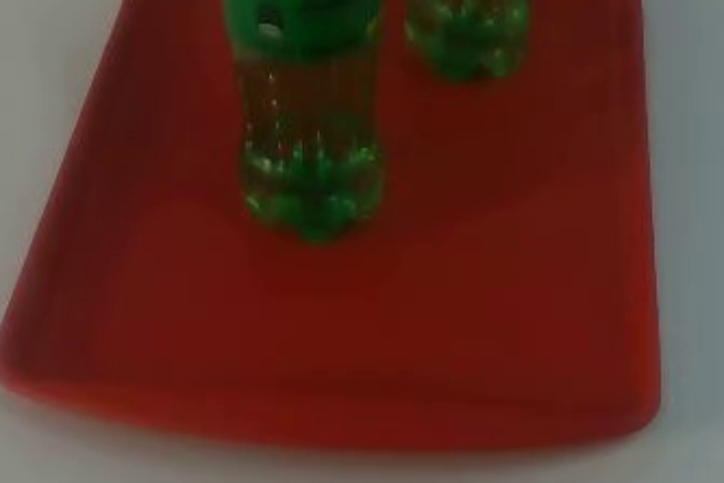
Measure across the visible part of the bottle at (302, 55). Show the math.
Real size ≈ 5.4 cm
Endpoints: (233, 55), (377, 55)
Size in the image = 377 − 233 = 144 px
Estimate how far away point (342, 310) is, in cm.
54.2
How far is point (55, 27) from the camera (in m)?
0.667
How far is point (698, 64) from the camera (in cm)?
66.3
